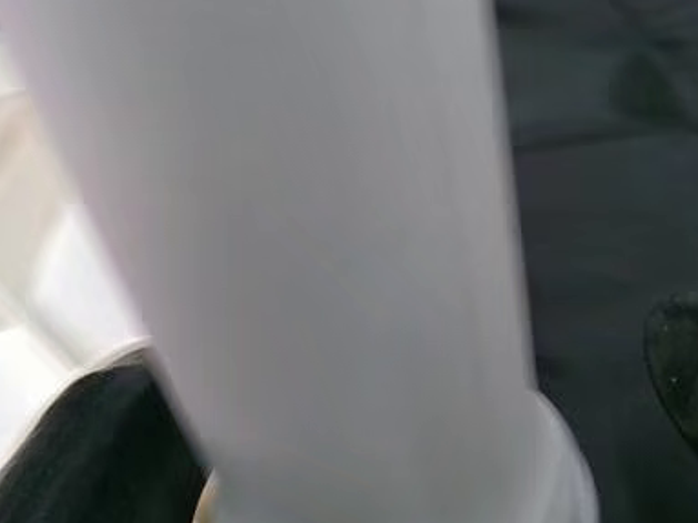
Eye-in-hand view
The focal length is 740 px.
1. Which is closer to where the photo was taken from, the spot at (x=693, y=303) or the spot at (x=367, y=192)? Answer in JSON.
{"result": "spot at (x=367, y=192)"}
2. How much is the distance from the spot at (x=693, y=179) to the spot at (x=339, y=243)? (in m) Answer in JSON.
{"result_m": 0.260}
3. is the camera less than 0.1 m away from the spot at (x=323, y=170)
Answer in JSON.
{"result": true}
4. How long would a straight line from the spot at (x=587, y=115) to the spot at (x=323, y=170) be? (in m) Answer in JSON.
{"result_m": 0.310}
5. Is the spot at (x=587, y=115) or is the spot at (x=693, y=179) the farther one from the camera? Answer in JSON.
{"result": "spot at (x=587, y=115)"}
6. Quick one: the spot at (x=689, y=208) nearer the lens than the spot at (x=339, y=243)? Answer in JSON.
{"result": false}
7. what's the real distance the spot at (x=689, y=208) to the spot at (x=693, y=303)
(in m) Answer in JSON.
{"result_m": 0.190}
